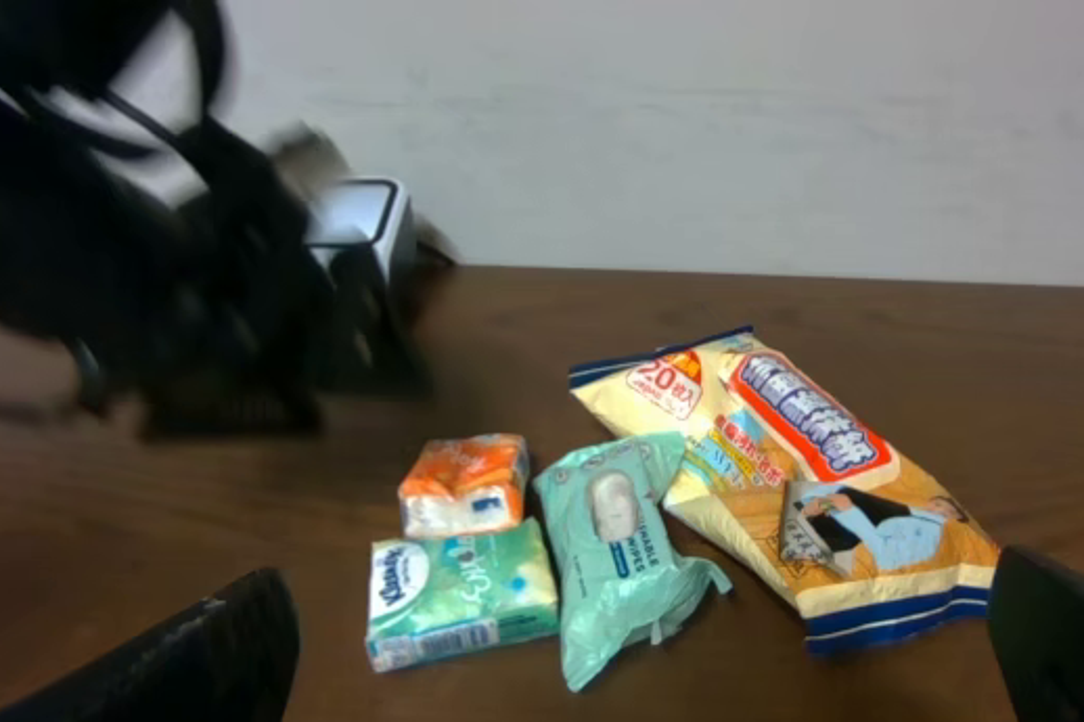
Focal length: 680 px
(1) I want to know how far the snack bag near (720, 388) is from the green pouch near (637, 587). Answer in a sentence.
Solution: They're about 11.6 cm apart.
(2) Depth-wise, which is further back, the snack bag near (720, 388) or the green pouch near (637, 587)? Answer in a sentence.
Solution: That would be the snack bag.
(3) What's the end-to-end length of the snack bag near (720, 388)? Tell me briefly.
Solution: Estimated 18.4 cm.
